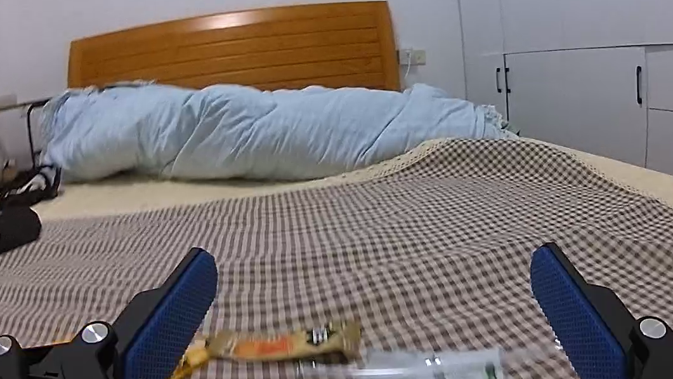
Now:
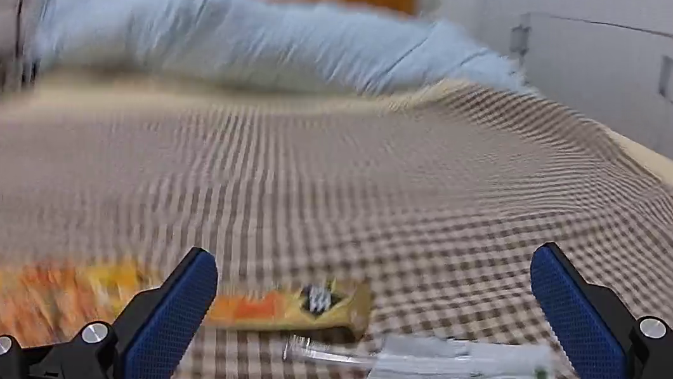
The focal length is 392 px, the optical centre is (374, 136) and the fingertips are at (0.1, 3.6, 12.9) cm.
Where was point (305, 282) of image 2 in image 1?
[310, 326]
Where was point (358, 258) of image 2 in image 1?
[350, 303]
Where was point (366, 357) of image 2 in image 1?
[357, 370]
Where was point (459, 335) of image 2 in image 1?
[430, 348]
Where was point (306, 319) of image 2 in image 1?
[311, 349]
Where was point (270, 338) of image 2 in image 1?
[285, 365]
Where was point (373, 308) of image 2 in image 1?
[362, 337]
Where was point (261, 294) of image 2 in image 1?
[277, 337]
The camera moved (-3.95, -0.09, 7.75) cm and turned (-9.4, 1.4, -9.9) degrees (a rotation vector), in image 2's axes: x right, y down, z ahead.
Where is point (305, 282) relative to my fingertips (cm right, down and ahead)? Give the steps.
Match in image 1: (310, 326)
Lens distortion: too large to triangulate
Estimated depth ≈ 25.0 cm
Right of the camera ≈ -4.7 cm
Down from the camera ≈ 9.9 cm
Offset = (right, down, depth) − fingertips = (-4.7, 9.9, 25.0) − (0.1, 3.6, 12.9) = (-4.8, 6.3, 12.1) cm
Between the fingers? no
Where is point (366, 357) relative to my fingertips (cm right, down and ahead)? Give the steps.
Match in image 1: (357, 370)
Lens distortion: too large to triangulate
Estimated depth ≈ 19.3 cm
Right of the camera ≈ -0.4 cm
Down from the camera ≈ 12.2 cm
Offset = (right, down, depth) − fingertips = (-0.4, 12.2, 19.3) − (0.1, 3.6, 12.9) = (-0.5, 8.6, 6.4) cm
Between the fingers? no
